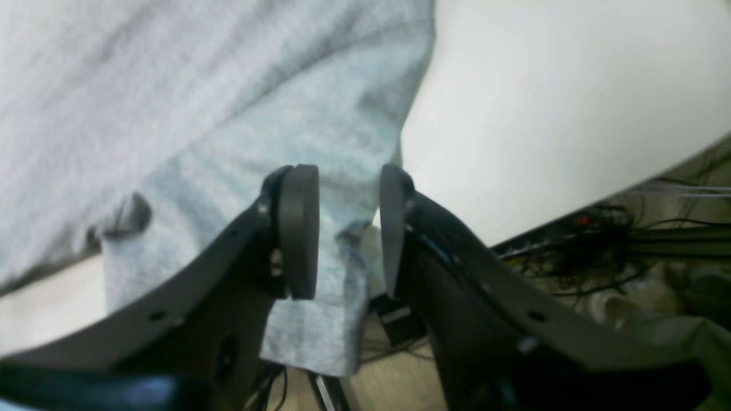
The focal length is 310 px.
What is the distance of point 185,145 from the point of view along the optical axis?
0.208 m

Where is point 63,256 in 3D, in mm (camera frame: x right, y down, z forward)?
(-209, 35, 214)

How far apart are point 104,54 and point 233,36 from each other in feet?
0.320

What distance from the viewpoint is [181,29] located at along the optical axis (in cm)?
21.3

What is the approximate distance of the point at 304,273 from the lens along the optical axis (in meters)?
0.091

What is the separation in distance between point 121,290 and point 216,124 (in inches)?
4.90

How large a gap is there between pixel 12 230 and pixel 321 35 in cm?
25.4

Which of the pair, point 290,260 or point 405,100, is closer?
point 290,260

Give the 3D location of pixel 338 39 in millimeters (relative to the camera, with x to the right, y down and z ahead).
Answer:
(-17, -106, 198)

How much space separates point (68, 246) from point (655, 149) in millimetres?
367

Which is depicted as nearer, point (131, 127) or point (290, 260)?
point (290, 260)

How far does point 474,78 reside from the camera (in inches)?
7.16

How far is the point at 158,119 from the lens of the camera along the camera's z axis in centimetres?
21.2

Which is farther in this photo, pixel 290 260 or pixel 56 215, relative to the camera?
pixel 56 215

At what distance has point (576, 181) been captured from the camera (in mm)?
169

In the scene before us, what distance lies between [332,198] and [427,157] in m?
0.061

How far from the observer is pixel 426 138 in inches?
7.19

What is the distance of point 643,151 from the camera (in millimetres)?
165

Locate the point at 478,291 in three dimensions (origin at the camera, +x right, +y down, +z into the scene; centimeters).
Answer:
(2.2, 1.7, 6.1)

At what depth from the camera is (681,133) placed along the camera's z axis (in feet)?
0.540

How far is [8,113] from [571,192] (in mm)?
380
